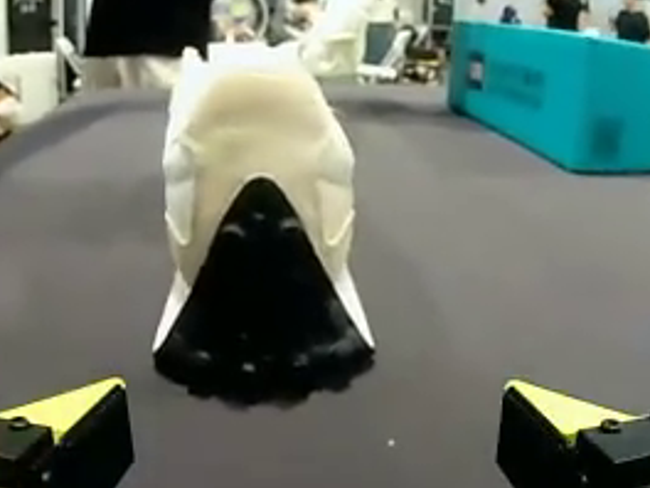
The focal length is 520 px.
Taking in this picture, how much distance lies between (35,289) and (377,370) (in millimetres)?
193

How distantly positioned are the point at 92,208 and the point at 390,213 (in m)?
0.227

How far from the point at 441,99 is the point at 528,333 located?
671mm

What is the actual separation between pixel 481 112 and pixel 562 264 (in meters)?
0.430

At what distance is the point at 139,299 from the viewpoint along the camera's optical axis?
0.261m

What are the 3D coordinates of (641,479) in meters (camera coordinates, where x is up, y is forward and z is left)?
(-0.037, 0.064, -0.049)

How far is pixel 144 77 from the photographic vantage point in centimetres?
127.7

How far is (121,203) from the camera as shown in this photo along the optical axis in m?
0.383

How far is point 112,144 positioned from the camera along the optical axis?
542 mm

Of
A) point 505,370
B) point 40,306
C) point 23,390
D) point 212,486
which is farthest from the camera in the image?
point 40,306

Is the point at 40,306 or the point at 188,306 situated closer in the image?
the point at 188,306

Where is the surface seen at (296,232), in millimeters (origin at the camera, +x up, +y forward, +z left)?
(4, 175, 10)

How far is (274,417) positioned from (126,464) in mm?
79

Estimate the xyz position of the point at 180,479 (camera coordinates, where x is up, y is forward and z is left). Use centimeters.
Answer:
(-8.1, 15.9, 4.8)

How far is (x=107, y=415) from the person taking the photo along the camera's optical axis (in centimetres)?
10.6

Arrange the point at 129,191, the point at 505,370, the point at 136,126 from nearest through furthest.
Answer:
the point at 505,370, the point at 129,191, the point at 136,126

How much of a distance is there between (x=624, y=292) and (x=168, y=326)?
0.252 meters

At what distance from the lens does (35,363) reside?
20.3 centimetres

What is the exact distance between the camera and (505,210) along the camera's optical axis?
0.388m

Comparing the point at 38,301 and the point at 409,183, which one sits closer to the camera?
the point at 38,301

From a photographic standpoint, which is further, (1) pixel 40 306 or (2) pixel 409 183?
(2) pixel 409 183

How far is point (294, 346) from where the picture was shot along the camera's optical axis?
0.630 ft

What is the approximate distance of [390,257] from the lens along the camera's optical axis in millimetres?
314
